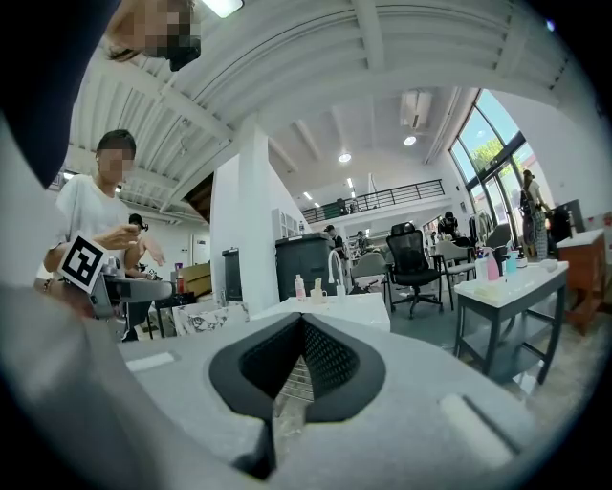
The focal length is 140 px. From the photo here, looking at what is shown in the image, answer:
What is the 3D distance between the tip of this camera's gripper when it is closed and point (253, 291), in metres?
1.076

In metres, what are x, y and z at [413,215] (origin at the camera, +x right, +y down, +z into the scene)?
(4.297, -1.115, 4.954)

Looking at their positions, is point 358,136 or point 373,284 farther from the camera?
point 358,136

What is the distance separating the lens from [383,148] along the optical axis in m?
5.088

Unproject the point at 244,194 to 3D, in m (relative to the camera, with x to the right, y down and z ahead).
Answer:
(-0.545, -0.434, 1.190)

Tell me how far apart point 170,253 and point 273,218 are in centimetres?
311.1

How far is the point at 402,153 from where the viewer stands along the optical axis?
4.866 metres

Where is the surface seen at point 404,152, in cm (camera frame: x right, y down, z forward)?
(414.0, -384.7, 482.6)

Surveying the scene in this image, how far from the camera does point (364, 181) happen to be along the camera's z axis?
5655 mm

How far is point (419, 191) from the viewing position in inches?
188.16

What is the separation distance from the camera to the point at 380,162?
525.9 cm

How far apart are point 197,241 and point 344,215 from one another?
17.456 feet

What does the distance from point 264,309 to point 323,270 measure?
0.571 meters

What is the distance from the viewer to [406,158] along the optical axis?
483.8 cm

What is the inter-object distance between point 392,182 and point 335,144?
288.8 centimetres

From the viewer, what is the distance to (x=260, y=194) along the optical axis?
1.233m

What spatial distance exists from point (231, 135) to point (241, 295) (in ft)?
6.367

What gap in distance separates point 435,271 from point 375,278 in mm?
730

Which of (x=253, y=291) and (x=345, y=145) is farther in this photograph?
(x=345, y=145)

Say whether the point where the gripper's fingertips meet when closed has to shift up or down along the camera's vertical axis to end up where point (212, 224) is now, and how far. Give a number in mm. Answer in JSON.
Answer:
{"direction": "up", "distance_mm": 305}

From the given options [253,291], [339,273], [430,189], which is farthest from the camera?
[430,189]

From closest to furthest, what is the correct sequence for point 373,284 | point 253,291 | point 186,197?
point 253,291 < point 373,284 < point 186,197

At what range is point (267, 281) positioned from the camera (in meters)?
1.127

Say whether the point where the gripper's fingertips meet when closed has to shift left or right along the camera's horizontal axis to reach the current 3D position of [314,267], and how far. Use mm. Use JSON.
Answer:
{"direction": "right", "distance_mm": 77}

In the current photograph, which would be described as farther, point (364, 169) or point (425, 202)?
point (364, 169)

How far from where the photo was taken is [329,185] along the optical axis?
6.238m

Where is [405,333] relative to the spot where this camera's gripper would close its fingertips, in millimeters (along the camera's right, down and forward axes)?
(905, 754, 918)
